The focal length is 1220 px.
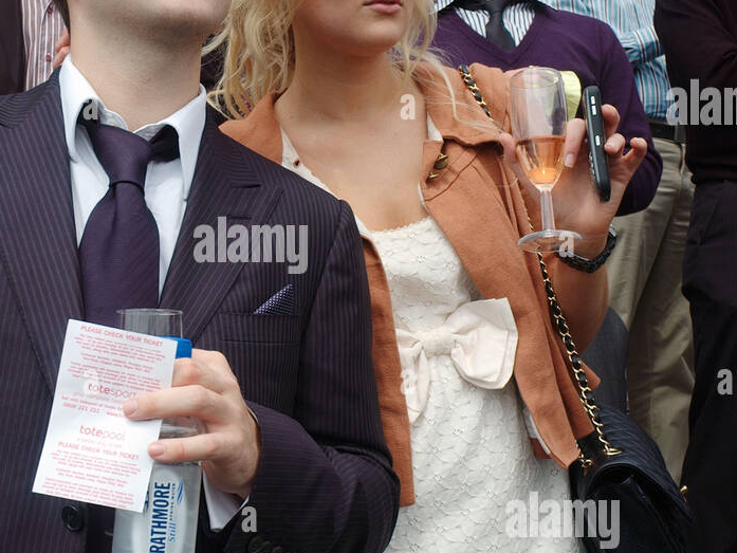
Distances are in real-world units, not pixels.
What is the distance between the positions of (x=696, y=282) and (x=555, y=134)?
2.13 metres

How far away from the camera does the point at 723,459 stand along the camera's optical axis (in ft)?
14.0

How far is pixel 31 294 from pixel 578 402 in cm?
119

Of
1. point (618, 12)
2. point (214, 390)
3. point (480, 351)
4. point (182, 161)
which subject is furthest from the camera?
point (618, 12)

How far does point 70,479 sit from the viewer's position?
1.54 m

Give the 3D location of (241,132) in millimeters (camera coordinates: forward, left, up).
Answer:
(2538, 264, 300)

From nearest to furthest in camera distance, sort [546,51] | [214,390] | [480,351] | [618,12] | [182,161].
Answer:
[214,390]
[182,161]
[480,351]
[546,51]
[618,12]

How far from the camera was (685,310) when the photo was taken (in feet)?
17.5

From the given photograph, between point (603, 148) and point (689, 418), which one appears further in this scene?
point (689, 418)

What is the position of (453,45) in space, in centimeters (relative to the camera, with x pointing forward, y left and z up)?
(403, -27, 75)

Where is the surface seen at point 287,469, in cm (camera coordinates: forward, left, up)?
(174, 12, -28)

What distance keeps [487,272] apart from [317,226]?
492 mm

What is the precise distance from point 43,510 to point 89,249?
40 cm

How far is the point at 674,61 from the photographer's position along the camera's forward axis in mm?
4529

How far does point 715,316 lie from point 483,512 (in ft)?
7.23

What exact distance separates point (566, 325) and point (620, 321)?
1759 millimetres

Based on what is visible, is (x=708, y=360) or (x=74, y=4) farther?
(x=708, y=360)

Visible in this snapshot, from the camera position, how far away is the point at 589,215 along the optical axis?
251 centimetres

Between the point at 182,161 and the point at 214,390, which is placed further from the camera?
the point at 182,161

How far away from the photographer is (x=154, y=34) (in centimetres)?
196

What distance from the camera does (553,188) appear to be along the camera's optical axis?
2535 millimetres

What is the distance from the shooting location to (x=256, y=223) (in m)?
1.98

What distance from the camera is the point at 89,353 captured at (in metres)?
1.55
